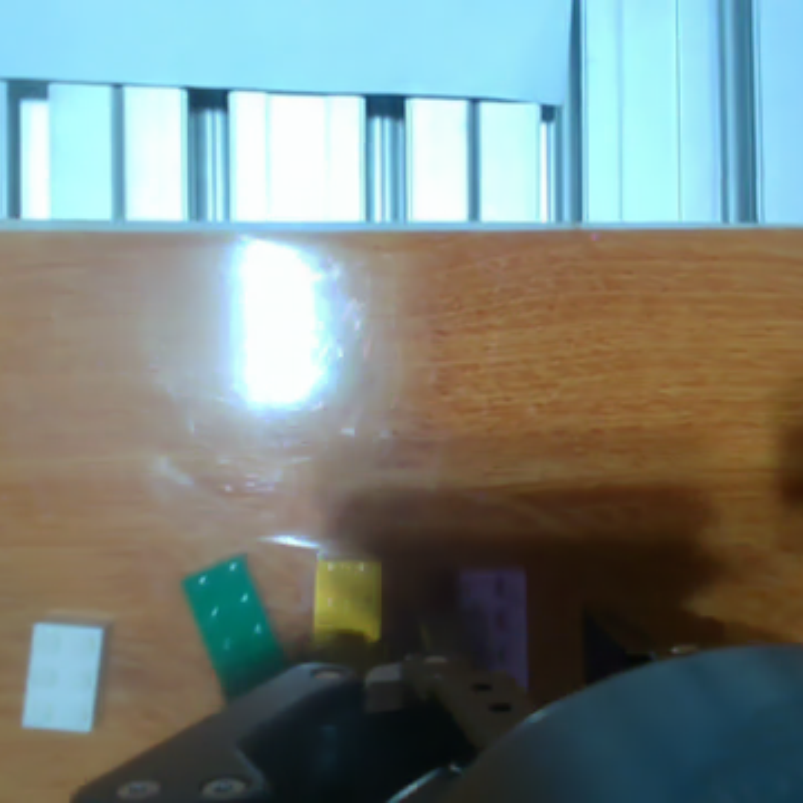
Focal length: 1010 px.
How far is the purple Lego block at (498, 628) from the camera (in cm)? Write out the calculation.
Real size ≈ 1.4 cm
Edge pixels: (468, 630), (526, 628)
Size in the image = √((526 - 468)² + (630 - 628)²) = 58 px
Depth = focal length · real size / size in the image = 1010 · 1.4 / 58 = 24.4 cm
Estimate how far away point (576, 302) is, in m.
0.257
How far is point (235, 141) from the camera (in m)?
0.260
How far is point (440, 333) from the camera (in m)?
0.256
